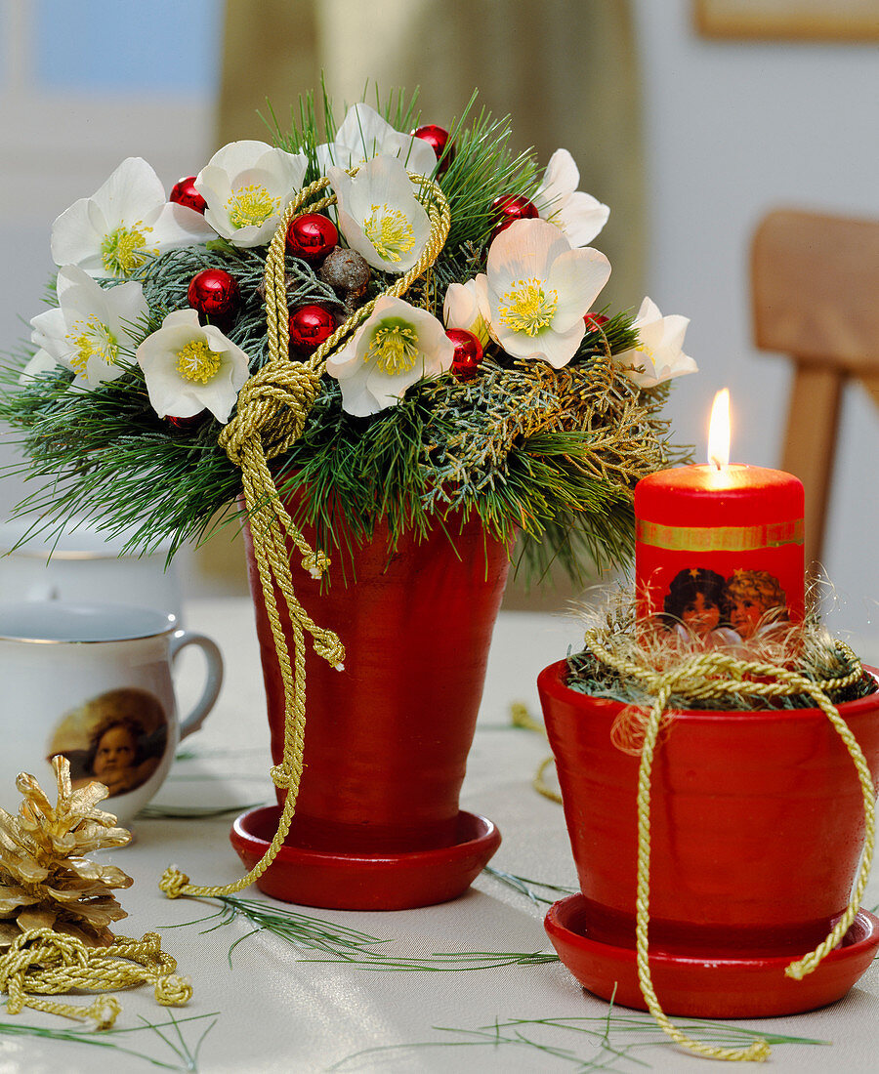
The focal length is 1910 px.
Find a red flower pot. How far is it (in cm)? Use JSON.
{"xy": [388, 715], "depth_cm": 88.4}
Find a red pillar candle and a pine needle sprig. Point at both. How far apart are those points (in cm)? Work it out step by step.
Red pillar candle: at (719, 548), depth ≈ 77.7 cm
Pine needle sprig: at (349, 941), depth ≈ 84.0 cm
Difference in the image plane ≈ 23.2 cm
Depth difference = 84.0 - 77.7 = 6.3 cm
Straight-line distance = √(difference in the image plane² + depth difference²) = √(23.2² + 6.3²) = 24.0 cm
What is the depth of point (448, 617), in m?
0.88
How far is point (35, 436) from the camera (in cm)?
89.8
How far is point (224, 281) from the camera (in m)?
0.86
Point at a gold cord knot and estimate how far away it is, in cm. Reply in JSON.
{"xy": [271, 409], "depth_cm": 82.7}
